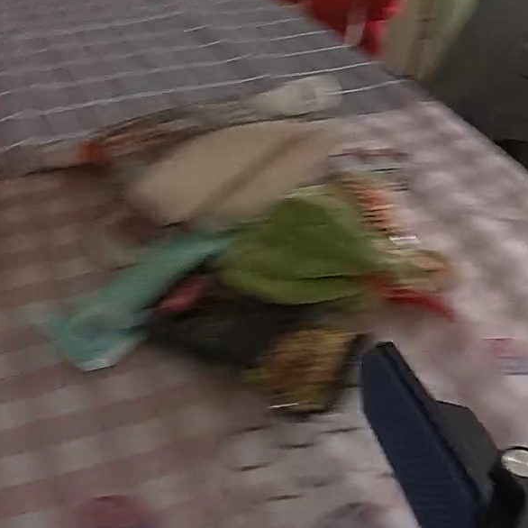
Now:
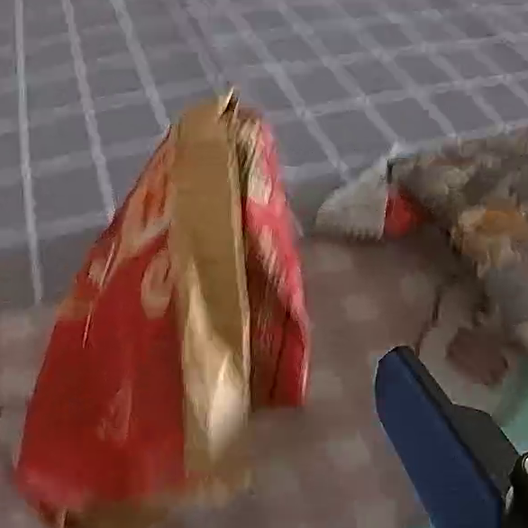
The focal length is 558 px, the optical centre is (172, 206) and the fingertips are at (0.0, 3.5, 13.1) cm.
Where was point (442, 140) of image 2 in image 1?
[140, 113]
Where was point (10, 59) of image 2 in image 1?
out of view
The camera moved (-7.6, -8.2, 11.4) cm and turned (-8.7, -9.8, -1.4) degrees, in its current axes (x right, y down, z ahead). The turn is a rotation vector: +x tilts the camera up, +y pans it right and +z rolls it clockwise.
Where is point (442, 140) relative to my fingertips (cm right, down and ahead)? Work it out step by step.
In image 1: (140, 113)
Lens distortion: too large to triangulate
Depth ~ 24.2 cm
Right of the camera ~ 12.9 cm
Down from the camera ~ -3.1 cm
Offset = (right, down, depth) - fingertips = (12.9, -3.1, 24.2) - (0.0, 3.5, 13.1) = (12.9, -6.6, 11.1) cm
Between the fingers? no
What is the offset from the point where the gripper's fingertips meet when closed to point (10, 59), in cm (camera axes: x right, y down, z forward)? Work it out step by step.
In image 1: out of view, so can't triangulate
Depth ~ 31.3 cm
Right of the camera ~ -9.6 cm
Down from the camera ~ -8.7 cm
Offset = (right, down, depth) - fingertips = (-9.6, -8.7, 31.3) - (0.0, 3.5, 13.1) = (-9.6, -12.2, 18.2) cm
Between the fingers? no
